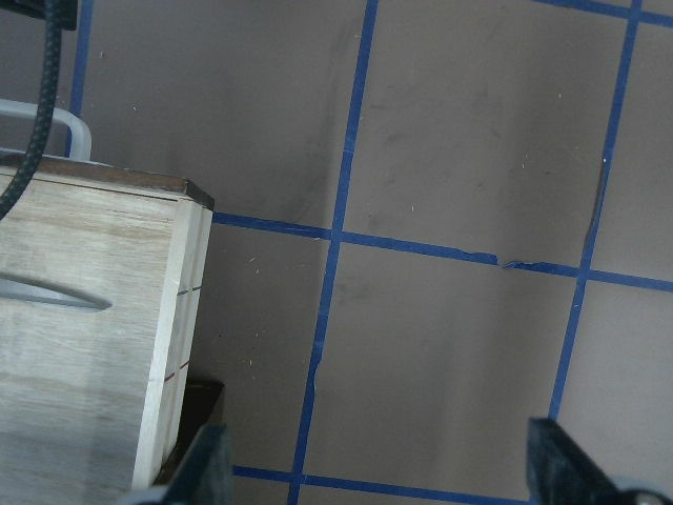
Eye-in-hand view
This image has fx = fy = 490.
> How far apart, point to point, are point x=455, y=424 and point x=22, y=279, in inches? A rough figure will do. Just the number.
15
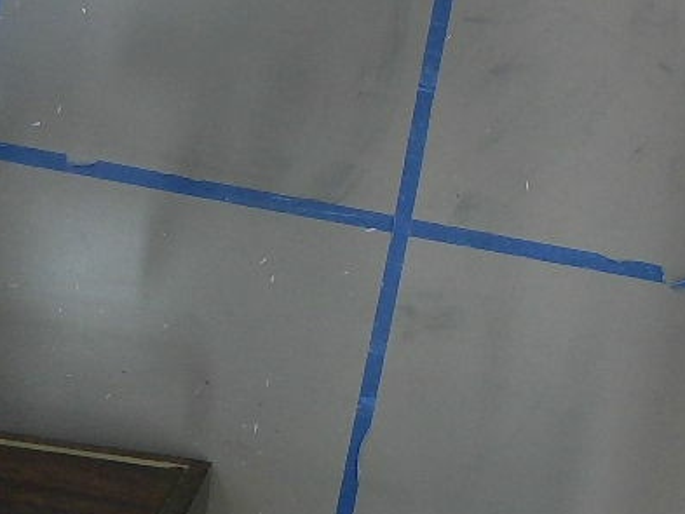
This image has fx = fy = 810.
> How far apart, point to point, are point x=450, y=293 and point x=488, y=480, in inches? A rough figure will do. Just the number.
4
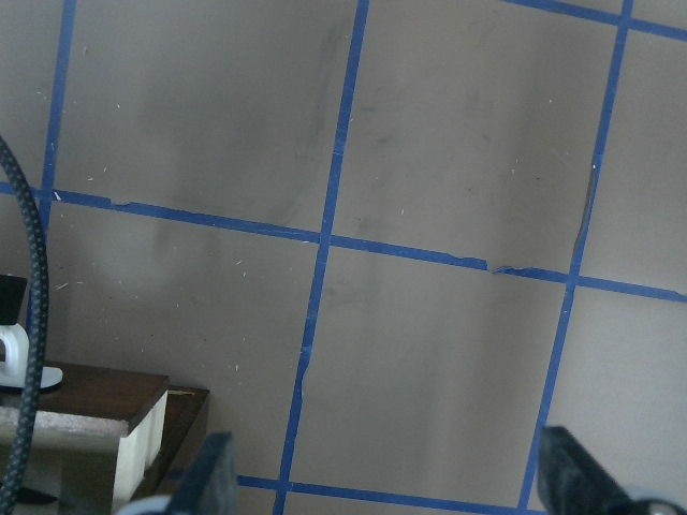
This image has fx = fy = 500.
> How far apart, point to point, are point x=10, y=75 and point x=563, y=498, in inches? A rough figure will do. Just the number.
19
